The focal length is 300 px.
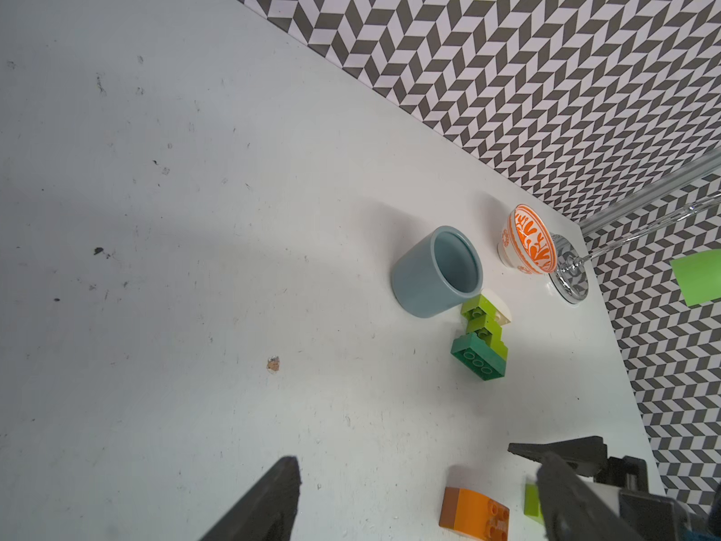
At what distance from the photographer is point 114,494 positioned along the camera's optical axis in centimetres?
18.3

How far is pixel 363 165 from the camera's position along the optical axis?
1.321 ft

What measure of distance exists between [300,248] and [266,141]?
0.377ft

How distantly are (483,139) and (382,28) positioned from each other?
0.835ft

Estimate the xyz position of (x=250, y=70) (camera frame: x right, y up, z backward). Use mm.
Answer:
(-115, 203, -364)

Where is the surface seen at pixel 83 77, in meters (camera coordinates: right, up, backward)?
(-0.205, 0.134, -0.271)

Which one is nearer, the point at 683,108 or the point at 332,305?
the point at 332,305

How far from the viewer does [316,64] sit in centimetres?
43.1

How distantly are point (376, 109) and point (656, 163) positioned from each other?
2.128 feet

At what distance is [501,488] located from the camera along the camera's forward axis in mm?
311

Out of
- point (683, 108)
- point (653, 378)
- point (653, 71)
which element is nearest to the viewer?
point (653, 71)

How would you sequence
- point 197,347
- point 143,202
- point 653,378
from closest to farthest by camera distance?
point 197,347, point 143,202, point 653,378

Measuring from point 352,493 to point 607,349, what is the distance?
654 mm

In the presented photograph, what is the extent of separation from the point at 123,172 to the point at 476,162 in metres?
0.54

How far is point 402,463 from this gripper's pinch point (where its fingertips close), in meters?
0.21

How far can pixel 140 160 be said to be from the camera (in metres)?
0.27

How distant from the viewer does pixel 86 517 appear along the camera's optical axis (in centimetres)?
17.5

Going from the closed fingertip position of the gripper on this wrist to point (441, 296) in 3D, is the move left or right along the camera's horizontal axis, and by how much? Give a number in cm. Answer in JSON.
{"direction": "right", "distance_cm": 7.0}

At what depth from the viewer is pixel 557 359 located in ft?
1.54

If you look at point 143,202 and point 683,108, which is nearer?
point 143,202

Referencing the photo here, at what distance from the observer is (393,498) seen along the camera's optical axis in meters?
0.25

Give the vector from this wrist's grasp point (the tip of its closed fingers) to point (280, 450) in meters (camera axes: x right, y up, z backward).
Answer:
(-0.073, -0.070, -0.138)

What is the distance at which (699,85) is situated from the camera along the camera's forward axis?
0.47 meters

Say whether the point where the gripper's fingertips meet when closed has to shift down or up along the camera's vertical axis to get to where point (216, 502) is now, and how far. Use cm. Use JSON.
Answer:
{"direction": "down", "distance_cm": 8.3}

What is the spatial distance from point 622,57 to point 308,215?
1.764ft

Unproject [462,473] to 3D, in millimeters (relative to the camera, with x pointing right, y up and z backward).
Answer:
(108, -201, -295)

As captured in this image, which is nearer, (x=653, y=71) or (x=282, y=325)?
(x=282, y=325)
